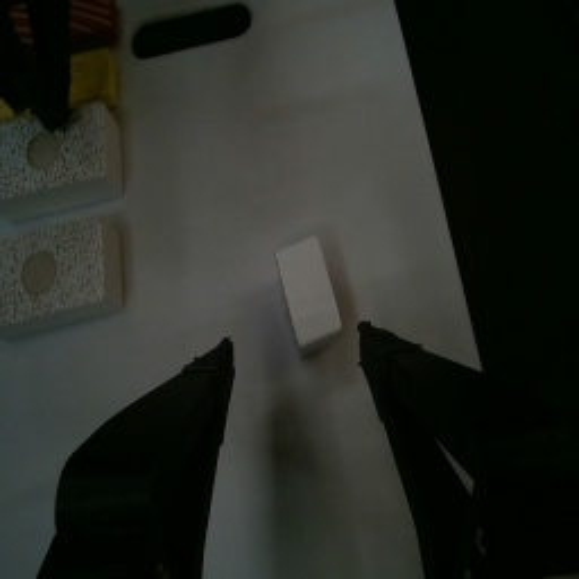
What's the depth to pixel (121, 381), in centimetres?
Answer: about 17.4 centimetres
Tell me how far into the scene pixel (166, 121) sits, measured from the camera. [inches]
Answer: about 7.9 inches
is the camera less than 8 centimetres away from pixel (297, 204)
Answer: no
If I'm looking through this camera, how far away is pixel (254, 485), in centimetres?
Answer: about 16.3 centimetres
